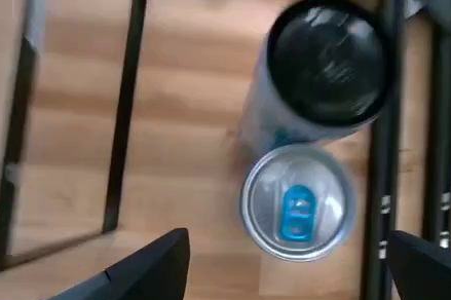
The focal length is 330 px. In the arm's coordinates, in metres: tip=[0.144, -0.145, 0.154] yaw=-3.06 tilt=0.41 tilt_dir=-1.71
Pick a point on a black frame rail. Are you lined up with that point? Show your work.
Black frame rail: pixel (439, 154)
Going straight down, the gripper lands at: (281, 229)
Offset right in the image ≈ 0.160 m
Offset up in the image ≈ 0.053 m
Image right, in the arm's axes = (cos(yaw), sin(yaw)) = (cos(-3.06), sin(-3.06)) = (-0.997, -0.082)
Image up, in the arm's axes = (-sin(yaw), cos(yaw)) = (0.082, -0.997)
Move = offset right × image right + offset up × image up = 0.160 × (-0.997, -0.082) + 0.053 × (0.082, -0.997) = (-0.155, -0.066) m
New position = tip + move = (0.144, -0.145) + (-0.155, -0.066) = (-0.011, -0.211) m
Length of the move = √((-0.155)² + (-0.066)²) = 0.168 m
Lined up (within 0.02 m)? 0.168 ≥ 0.02, so no
